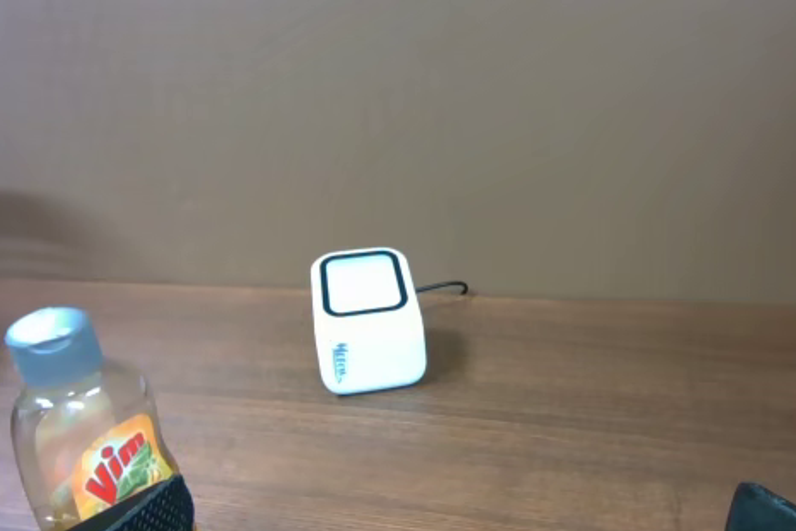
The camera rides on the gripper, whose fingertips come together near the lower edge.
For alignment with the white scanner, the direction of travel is left.
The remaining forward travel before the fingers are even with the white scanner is 34.9 cm.
